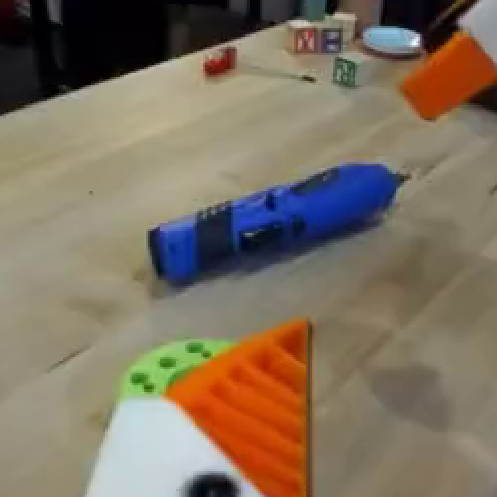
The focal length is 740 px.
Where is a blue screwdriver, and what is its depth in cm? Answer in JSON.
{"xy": [295, 214], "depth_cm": 51.6}
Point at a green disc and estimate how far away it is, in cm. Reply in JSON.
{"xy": [159, 368], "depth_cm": 39.8}
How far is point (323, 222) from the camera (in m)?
0.530
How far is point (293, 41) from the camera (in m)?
0.912
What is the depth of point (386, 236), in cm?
57.0
